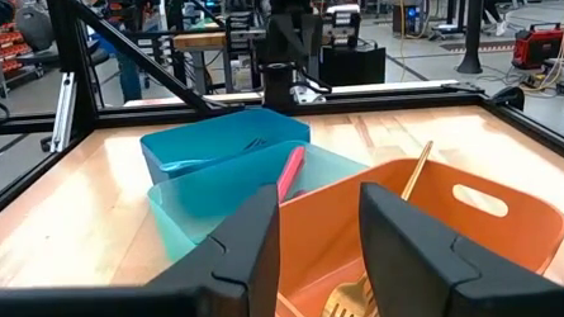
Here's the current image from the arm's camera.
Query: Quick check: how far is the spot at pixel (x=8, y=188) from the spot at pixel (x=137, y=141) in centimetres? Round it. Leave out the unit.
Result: 20
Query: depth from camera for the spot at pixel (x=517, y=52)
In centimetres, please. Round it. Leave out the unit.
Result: 371
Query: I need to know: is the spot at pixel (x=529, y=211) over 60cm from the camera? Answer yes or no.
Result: no
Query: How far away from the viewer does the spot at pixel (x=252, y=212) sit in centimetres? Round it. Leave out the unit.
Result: 9
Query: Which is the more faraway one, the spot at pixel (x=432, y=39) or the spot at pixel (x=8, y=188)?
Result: spot at pixel (x=432, y=39)
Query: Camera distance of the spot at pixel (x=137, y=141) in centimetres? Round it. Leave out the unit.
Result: 68
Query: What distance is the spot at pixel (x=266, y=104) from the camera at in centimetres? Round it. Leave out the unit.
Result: 76
